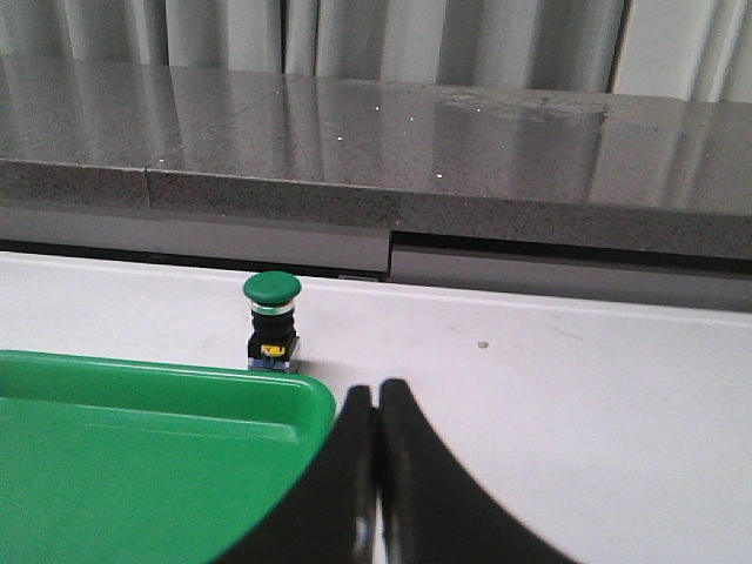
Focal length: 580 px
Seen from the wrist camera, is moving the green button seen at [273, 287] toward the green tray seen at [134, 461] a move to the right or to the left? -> left
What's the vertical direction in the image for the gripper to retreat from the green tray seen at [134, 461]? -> up
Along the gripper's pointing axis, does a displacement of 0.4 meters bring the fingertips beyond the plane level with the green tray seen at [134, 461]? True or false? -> true
